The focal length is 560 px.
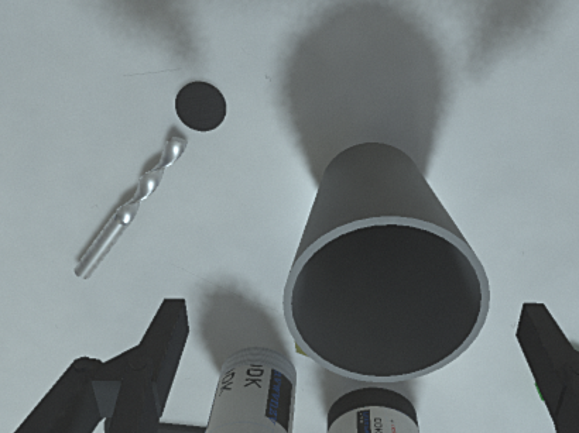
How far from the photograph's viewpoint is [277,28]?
24.3 centimetres

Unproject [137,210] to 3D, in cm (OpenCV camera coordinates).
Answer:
(-7.7, -0.3, 29.0)

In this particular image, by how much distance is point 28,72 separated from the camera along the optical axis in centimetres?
26.2

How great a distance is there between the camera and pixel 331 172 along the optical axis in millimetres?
249

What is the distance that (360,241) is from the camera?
278mm

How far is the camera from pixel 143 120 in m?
0.27

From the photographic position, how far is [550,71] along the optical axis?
24.2 cm

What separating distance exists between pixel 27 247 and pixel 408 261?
0.20 m

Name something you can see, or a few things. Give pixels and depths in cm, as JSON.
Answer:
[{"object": "cup", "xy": [383, 272], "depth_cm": 25.9}, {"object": "coin", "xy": [201, 106], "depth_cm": 26.1}]

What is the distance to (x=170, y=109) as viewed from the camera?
26.5 cm

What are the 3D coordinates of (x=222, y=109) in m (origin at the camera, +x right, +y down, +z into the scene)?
(-0.031, -0.050, 0.261)

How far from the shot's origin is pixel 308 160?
0.27 m
